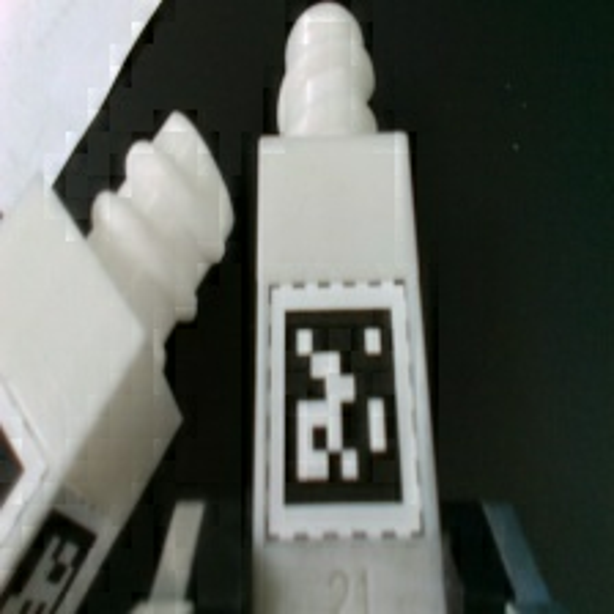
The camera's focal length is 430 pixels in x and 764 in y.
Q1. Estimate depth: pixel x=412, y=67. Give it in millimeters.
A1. 134mm.

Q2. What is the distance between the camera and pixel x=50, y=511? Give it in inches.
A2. 2.7in.

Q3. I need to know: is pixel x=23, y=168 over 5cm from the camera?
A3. Yes.

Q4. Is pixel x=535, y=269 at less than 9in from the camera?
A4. Yes.

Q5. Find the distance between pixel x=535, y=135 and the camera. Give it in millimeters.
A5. 131mm.

